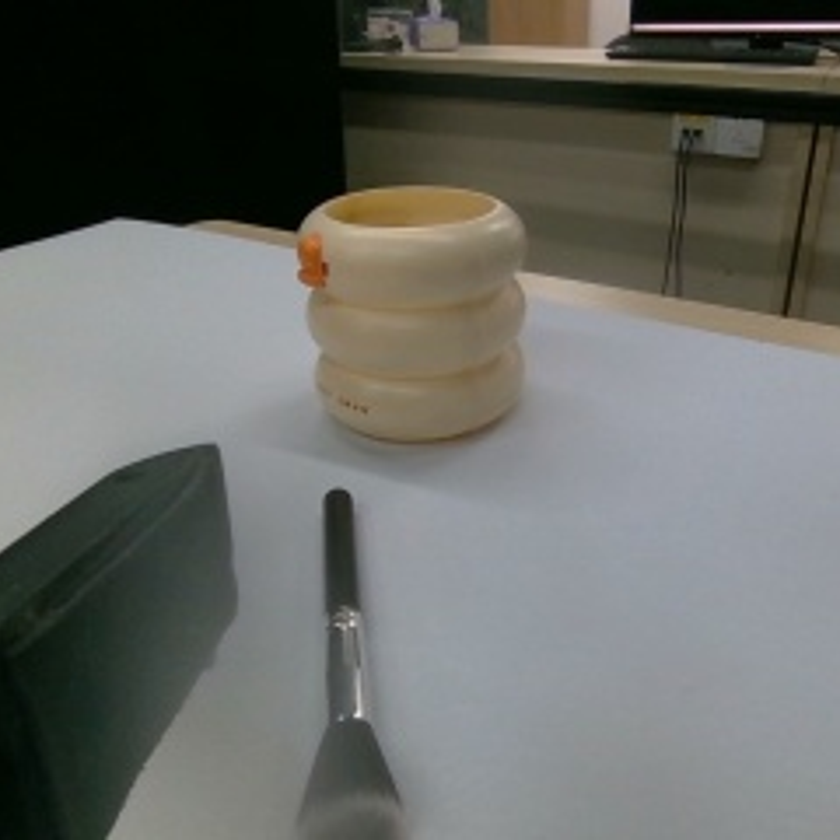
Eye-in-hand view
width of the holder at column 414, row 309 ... 9.5 centimeters
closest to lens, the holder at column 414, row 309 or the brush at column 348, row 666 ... the brush
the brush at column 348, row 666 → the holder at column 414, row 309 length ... 15.1 centimeters
